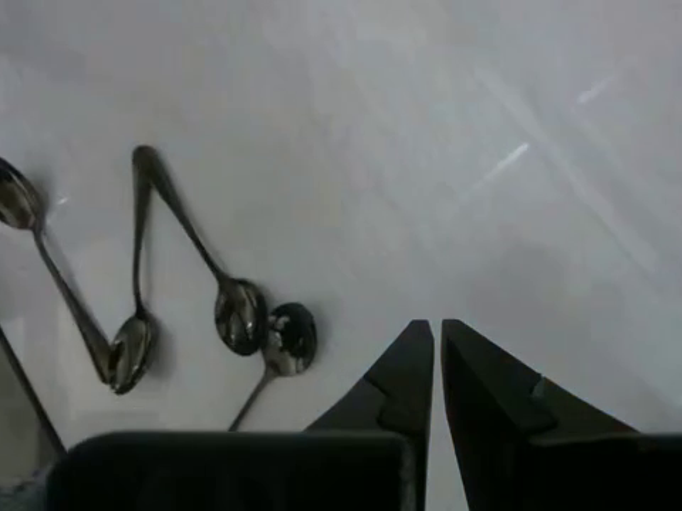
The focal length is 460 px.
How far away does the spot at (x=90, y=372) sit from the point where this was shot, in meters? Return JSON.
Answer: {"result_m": 0.360}
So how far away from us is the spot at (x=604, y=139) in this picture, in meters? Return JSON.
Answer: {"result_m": 0.230}
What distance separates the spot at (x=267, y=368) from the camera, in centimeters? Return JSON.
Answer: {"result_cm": 29.6}
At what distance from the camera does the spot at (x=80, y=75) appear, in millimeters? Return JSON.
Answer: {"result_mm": 373}
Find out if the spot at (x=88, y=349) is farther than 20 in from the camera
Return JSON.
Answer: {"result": false}
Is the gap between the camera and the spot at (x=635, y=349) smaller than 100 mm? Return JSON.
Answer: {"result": false}
